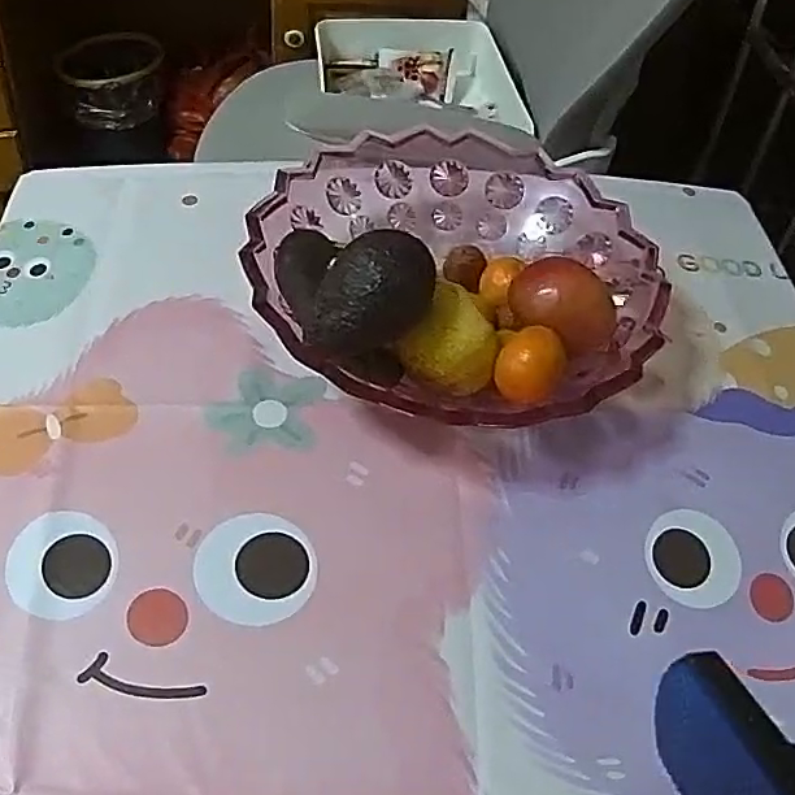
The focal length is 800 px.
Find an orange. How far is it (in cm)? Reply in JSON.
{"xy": [528, 363], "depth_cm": 43.9}
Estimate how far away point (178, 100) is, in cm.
162.5
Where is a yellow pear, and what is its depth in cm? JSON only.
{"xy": [447, 348], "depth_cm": 44.4}
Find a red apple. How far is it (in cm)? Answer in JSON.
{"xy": [563, 303], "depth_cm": 45.8}
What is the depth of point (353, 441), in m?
0.497
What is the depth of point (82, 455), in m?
0.488
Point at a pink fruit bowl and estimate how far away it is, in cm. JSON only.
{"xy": [454, 200], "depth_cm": 58.4}
